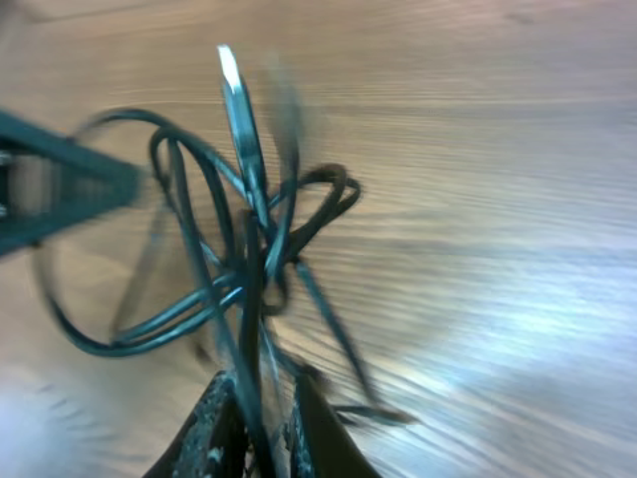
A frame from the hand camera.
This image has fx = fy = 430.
Prompt: Please report the distance between the lens and point [32, 406]. In cm, please. Answer in JSON.
Response: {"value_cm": 48.1}

Prompt: Quick one: depth of point [631, 264] (cm)? Answer in JSON.
Response: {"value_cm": 29.3}

Prompt: How distant is point [595, 453] from point [489, 239] (cm)? Answer in JSON.
Response: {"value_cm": 14.6}

Prompt: I'd like the distance from the camera to point [595, 453]. In cm, please. Answer in JSON.
Response: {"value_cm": 27.2}

Prompt: Need depth of point [489, 239] from the camera. In cm, please. Answer in JSON.
Response: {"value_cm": 33.2}

Prompt: distance camera point [128, 434]
In cm, please. Answer in JSON.
Response: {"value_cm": 41.3}

Prompt: the camera and point [106, 190] less than 44 cm apart? Answer in JSON.
Response: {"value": true}

